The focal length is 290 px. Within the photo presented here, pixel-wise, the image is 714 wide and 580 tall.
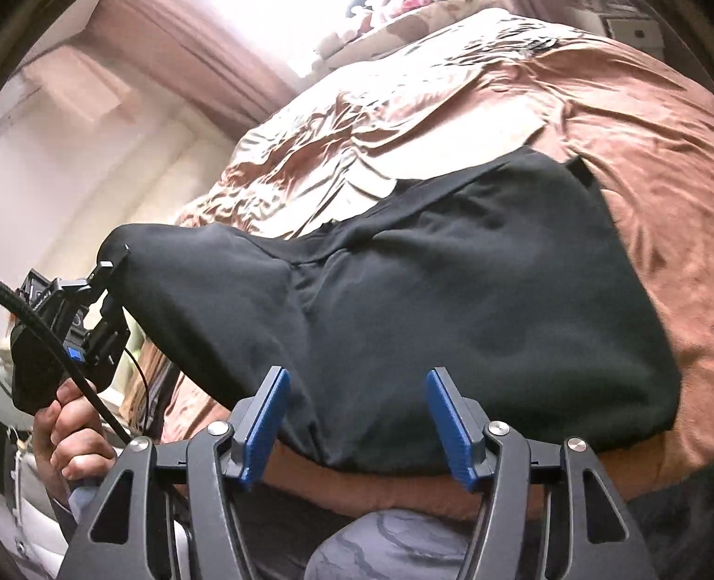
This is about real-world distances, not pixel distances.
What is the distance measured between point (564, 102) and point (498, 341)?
0.385m

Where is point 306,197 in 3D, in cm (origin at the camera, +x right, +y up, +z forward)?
(-11.0, 20.3, 62.8)

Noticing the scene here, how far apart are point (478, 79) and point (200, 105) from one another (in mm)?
1781

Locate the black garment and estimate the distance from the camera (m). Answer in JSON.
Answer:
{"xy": [454, 311], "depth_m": 0.211}

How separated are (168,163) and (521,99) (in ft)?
5.741

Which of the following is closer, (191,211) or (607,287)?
(607,287)

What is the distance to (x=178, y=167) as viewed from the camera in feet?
4.612

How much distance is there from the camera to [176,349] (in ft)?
0.720

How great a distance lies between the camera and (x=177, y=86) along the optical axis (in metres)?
1.325

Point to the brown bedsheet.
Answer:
(664, 170)

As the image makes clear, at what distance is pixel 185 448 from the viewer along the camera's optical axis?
2.70 inches

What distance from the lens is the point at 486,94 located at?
16.08 inches

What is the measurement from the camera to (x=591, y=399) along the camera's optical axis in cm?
11.8

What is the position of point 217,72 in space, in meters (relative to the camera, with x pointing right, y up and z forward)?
(-0.839, 1.329, 1.293)

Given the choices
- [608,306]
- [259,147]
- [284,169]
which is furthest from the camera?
[259,147]

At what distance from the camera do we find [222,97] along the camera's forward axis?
1.415 m

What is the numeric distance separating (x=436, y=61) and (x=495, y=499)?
0.963 meters

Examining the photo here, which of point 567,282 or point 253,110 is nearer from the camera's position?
point 567,282

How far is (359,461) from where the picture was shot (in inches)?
7.00
